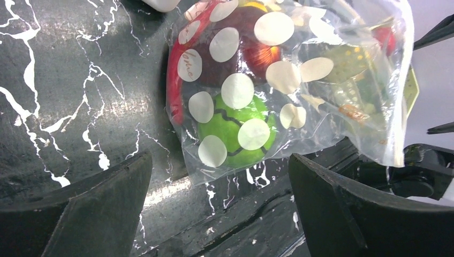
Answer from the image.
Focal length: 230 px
Which sideways error, left or right from the camera's view, does the red fruit @ column 383, row 34 have when the gripper is the reference?
=> Right.
If a person has spotted the red fruit @ column 383, row 34, is looking leftward in the picture the right advice for finding the green fruit @ column 222, row 126?
=> Yes.
